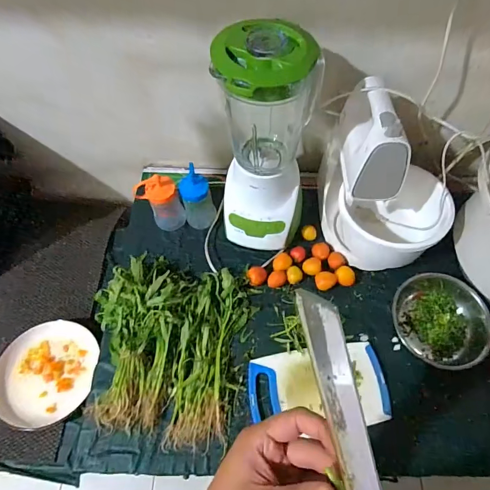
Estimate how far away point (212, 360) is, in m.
0.641
